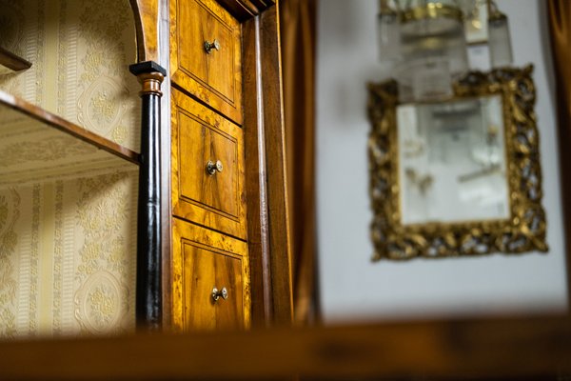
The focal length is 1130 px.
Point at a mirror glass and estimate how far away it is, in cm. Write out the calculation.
Pixel: (452, 161)
Endpoints: (449, 222), (454, 101)
Span in the image = sqrt((454 - 449)^2 + (222 - 101)^2) = 121 px
True span ≈ 34.3 cm
Distance = focal length * true span / span in the image = 1130 * 34.3 / 121 = 320.3 cm
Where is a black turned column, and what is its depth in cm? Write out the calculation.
Pixel: (148, 198)
Endpoints: (148, 330), (150, 61)
Span in the image = sqrt((150 - 148)^2 + (330 - 61)^2) = 269 px
True span ≈ 43.0 cm
Distance = focal length * true span / span in the image = 1130 * 43.0 / 269 = 180.6 cm
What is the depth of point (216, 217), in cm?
197.1
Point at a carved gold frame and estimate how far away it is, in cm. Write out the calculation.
Pixel: (468, 231)
Endpoints: (373, 254), (535, 119)
Span in the image = sqrt((535 - 373)^2 + (254 - 119)^2) = 211 px
True span ≈ 59.5 cm
Distance = focal length * true span / span in the image = 1130 * 59.5 / 211 = 318.6 cm
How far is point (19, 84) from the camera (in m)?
1.958
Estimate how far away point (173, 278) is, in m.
1.828
